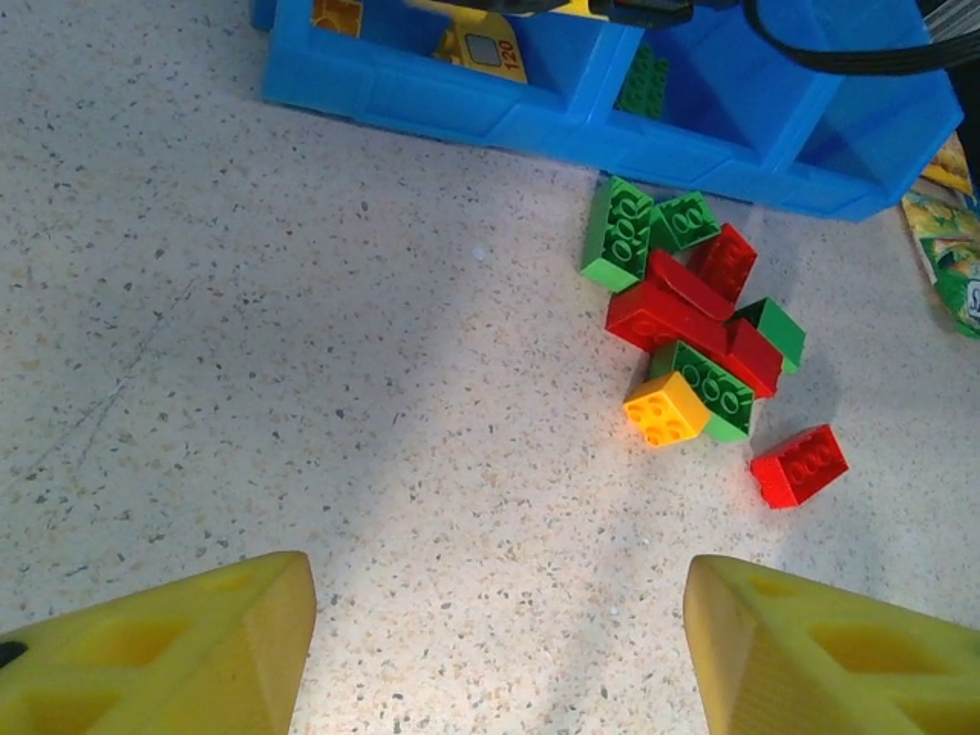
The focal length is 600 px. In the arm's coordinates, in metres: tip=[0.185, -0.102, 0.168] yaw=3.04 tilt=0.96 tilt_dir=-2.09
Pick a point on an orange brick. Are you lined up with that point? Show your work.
Orange brick: pixel (666, 409)
Where the gripper would land, going straight down: (288, 591)
Gap right in the picture ≈ 0.175 m
Gap up in the picture ≈ 0.090 m
Picture right, in the arm's axes = (cos(yaw), sin(yaw)) = (cos(3.04), sin(3.04)) = (-0.995, 0.101)
Picture up, in the arm's axes = (-sin(yaw), cos(yaw)) = (-0.101, -0.995)
Move = gap right × picture right + gap up × picture up = 0.175 × (-0.995, 0.101) + 0.090 × (-0.101, -0.995) = (-0.183, -0.072) m
Target = tip + move = (0.185, -0.102) + (-0.183, -0.072) = (0.002, -0.174) m
Length of the move = √((-0.183)² + (-0.072)²) = 0.197 m
Lined up (within 0.02 m)? 0.197 ≥ 0.02, so no
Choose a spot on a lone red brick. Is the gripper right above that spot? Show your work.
Lone red brick: pixel (797, 466)
Where the gripper would land, going straight down: (288, 591)
Gap right in the picture ≈ 0.285 m
Gap up in the picture ≈ 0.072 m
Picture right, in the arm's axes = (cos(yaw), sin(yaw)) = (cos(3.04), sin(3.04)) = (-0.995, 0.101)
Picture up, in the arm's axes = (-sin(yaw), cos(yaw)) = (-0.101, -0.995)
Move = gap right × picture right + gap up × picture up = 0.285 × (-0.995, 0.101) + 0.072 × (-0.101, -0.995) = (-0.291, -0.043) m
Target = tip + move = (0.185, -0.102) + (-0.291, -0.043) = (-0.106, -0.145) m
Length of the move = √((-0.291)² + (-0.043)²) = 0.294 m
Lined up (within 0.02 m)? 0.294 ≥ 0.02, so no
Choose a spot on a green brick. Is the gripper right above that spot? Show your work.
Green brick: pixel (643, 86)
Where the gripper would land, going straight down: (288, 591)
Gap right in the picture ≈ 0.182 m
Gap up in the picture ≈ 0.313 m
Picture right, in the arm's axes = (cos(yaw), sin(yaw)) = (cos(3.04), sin(3.04)) = (-0.995, 0.101)
Picture up, in the arm's axes = (-sin(yaw), cos(yaw)) = (-0.101, -0.995)
Move = gap right × picture right + gap up × picture up = 0.182 × (-0.995, 0.101) + 0.313 × (-0.101, -0.995) = (-0.213, -0.293) m
Target = tip + move = (0.185, -0.102) + (-0.213, -0.293) = (-0.028, -0.395) m
Length of the move = √((-0.213)² + (-0.293)²) = 0.362 m
Lined up (within 0.02 m)? 0.362 ≥ 0.02, so no
